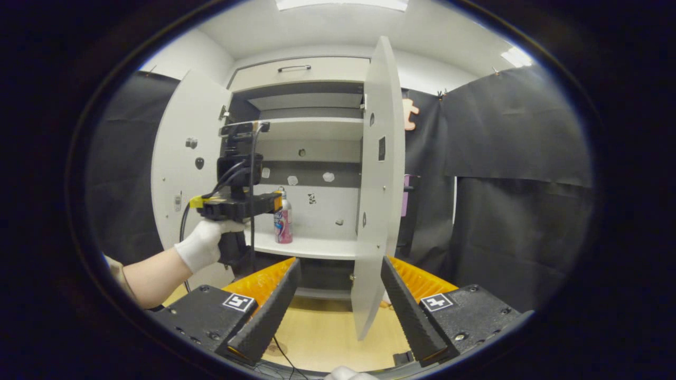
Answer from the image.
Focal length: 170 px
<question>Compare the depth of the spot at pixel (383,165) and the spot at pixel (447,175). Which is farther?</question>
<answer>The spot at pixel (447,175).</answer>
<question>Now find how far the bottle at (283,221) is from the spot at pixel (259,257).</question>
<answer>About 36.8 cm.</answer>
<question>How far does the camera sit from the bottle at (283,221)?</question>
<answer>It's 52.9 cm away.</answer>
